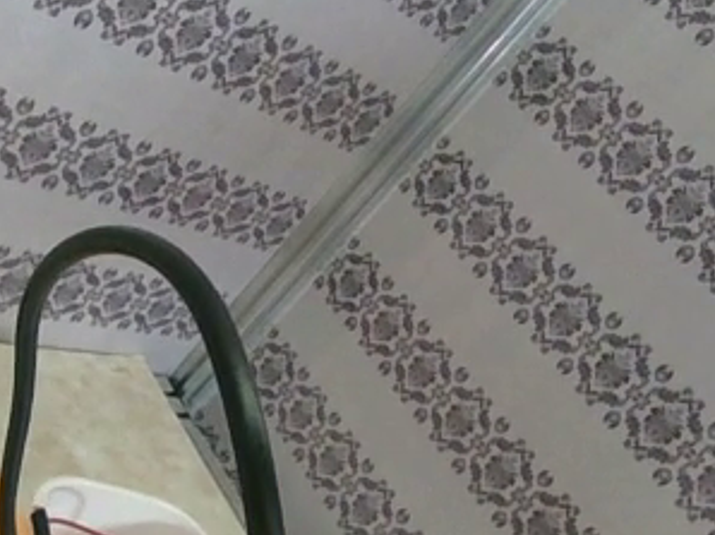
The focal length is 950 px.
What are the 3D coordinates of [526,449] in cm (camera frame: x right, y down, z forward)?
(14.5, 15.8, 83.0)

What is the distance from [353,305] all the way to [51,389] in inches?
12.01

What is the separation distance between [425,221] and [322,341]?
0.534 ft

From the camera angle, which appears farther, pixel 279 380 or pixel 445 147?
pixel 279 380

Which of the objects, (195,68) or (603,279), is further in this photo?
(603,279)

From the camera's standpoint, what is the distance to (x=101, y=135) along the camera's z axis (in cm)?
72.9

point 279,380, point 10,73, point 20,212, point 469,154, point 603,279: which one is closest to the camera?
point 10,73

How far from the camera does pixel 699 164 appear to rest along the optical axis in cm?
78.5

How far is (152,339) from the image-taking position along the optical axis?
3.163 feet

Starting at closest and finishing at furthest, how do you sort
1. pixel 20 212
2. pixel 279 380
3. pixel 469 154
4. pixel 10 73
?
pixel 10 73 → pixel 20 212 → pixel 469 154 → pixel 279 380

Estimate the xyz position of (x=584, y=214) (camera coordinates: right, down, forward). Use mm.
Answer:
(192, -45, 831)

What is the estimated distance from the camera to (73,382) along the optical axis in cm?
85.7

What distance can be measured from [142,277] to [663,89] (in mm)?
487

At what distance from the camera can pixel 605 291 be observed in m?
0.813

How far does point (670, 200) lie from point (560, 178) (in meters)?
0.097

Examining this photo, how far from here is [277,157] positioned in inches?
34.11

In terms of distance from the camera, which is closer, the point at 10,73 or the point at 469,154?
the point at 10,73

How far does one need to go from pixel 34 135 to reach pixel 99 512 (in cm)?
28.6

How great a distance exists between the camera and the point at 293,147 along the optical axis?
2.858 ft

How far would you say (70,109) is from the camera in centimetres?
69.2

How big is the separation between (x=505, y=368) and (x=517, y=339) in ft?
0.091

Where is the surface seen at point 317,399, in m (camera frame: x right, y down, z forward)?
(-0.041, 0.134, 0.957)

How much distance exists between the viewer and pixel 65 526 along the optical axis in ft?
2.212
